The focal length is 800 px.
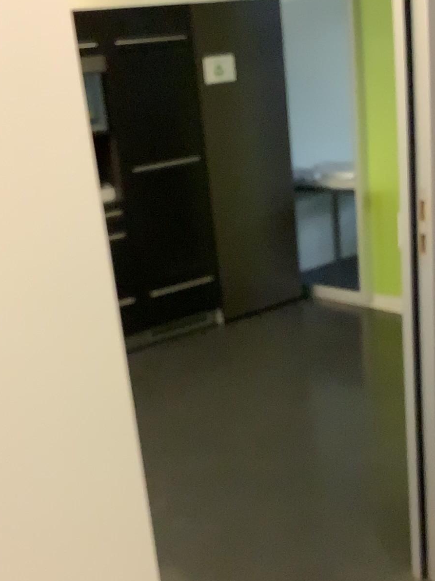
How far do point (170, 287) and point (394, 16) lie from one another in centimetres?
193

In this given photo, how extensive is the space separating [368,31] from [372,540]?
316 cm

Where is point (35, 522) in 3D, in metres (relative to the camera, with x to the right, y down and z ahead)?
(-0.30, 0.38, 1.27)

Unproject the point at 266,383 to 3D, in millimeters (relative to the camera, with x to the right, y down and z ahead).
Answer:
(245, 466, 3998)

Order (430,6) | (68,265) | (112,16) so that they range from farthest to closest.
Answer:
(112,16) > (430,6) > (68,265)

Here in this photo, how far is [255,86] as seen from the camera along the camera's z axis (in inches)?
195

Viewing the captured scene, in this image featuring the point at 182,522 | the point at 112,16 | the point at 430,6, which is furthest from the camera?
the point at 112,16

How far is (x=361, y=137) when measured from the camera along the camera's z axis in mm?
4880

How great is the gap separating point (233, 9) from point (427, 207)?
3.24m

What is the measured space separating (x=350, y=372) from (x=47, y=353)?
292 centimetres

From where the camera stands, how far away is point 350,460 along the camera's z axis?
10.1 feet

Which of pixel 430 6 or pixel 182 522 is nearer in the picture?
pixel 430 6

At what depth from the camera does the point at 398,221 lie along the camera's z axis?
162 inches

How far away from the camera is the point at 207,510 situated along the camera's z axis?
2.78m

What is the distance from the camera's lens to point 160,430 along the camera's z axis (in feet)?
11.6

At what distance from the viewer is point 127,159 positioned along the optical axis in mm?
4460

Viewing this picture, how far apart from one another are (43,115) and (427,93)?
3.39ft

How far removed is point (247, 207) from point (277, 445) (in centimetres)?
210

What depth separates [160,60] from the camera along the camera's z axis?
14.9 feet

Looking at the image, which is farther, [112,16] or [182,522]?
[112,16]

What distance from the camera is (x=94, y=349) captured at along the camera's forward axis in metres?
1.35

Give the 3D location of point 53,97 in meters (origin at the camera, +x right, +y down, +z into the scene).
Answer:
(-0.26, -0.30, 1.27)
